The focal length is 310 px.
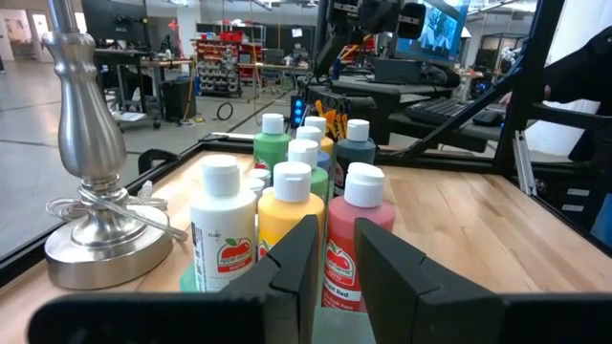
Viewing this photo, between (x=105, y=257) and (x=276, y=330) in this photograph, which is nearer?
(x=276, y=330)

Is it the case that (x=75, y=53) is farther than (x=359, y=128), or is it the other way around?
(x=359, y=128)

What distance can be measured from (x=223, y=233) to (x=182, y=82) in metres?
3.55

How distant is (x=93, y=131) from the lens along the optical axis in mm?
307

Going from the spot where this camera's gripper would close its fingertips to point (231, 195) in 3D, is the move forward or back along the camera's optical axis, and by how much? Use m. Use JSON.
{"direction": "forward", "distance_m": 0.129}

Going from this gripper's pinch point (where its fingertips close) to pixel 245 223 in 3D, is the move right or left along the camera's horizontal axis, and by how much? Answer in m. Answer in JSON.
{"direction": "left", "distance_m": 0.059}

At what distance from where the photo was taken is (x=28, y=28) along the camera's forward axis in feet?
13.10

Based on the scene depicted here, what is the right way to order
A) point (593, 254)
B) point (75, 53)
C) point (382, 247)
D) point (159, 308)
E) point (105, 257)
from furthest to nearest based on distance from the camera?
point (593, 254) → point (105, 257) → point (75, 53) → point (382, 247) → point (159, 308)

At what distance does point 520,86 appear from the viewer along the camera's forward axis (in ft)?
2.17

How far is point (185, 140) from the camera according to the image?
272.4 cm

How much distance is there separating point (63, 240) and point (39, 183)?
2226 mm

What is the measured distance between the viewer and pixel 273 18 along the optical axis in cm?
440.1

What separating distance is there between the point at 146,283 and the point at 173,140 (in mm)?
2611

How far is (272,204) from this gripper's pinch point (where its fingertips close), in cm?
12.1

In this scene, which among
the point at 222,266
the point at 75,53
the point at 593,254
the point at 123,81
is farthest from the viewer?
the point at 123,81

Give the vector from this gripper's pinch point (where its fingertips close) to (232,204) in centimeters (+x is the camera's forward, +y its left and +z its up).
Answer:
(12.3, 6.7, -0.3)

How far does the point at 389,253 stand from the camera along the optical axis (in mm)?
76

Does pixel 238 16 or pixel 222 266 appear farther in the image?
pixel 238 16

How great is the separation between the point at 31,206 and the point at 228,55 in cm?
292.6

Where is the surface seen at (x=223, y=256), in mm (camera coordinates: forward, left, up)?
(234, 65, -62)

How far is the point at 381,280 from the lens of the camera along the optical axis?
78mm

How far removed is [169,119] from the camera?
3282 mm

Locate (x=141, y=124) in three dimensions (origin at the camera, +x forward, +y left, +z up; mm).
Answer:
(3043, 1660, 496)

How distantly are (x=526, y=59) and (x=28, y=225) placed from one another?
87.59 inches

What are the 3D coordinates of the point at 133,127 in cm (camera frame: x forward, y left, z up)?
(294.9, 168.3, 45.4)

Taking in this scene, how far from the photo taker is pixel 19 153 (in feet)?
7.88

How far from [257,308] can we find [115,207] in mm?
356
